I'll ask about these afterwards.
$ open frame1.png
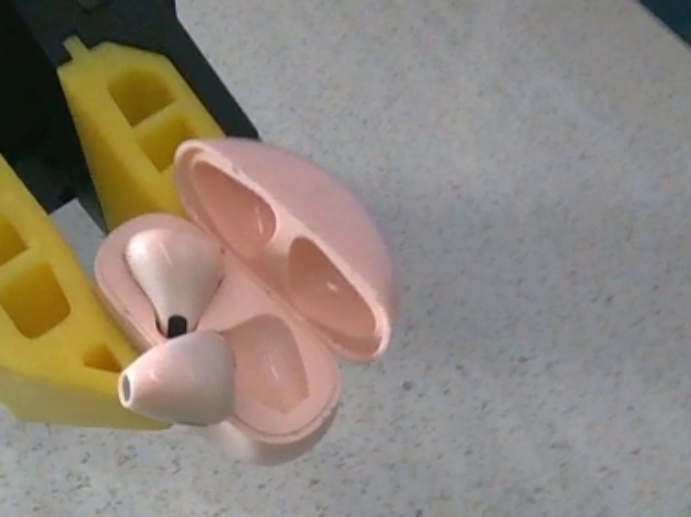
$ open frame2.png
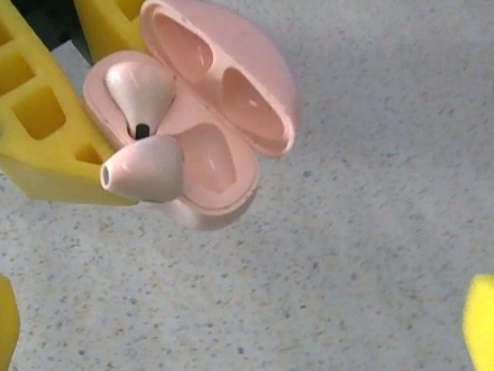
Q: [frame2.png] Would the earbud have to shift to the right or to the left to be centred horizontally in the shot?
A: right
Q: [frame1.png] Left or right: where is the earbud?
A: left
